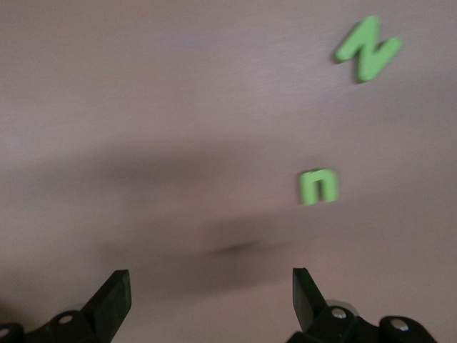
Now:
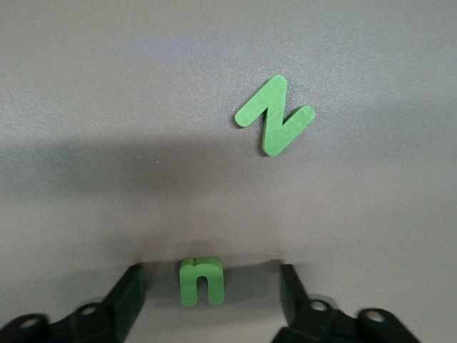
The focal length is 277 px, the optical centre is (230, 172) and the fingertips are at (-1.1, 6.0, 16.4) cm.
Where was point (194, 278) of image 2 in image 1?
[313, 181]
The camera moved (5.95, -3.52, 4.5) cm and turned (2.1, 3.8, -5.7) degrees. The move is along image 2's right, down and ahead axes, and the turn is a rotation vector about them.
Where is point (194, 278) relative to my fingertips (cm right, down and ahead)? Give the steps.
In image 1: (313, 181)
Lens distortion: small
Corrected for the turn = (313, 181) rotated by (-2.1, -3.8, 5.7) degrees = (292, 198)
Parallax in x = 292 - 194 = 98 px
Pixels from centre = 292 - 230 = 62 px
Depth = (focal length × move right - pixels from centre × move ahead) / parallax = (277 × 5.95 - 62 × 4.5) / 98 = (1648.15 - 279) / 98 = 1369.15 / 98 = 14.0 cm
Right of the camera = (x - centre x) × depth / focal length = (194 - 230) × 14.0 / 277 = -1.8 cm
Down from the camera = (y - centre y) × depth / focal length = (278 - 172) × 14.0 / 277 = 5.4 cm
From the fingertips = (right, down, depth) - fingertips = (-1.8, 5.4, 14.0) - (-1.1, 6.0, 16.4) = (-0.7, -0.6, -2.4) cm
Between the fingers? yes
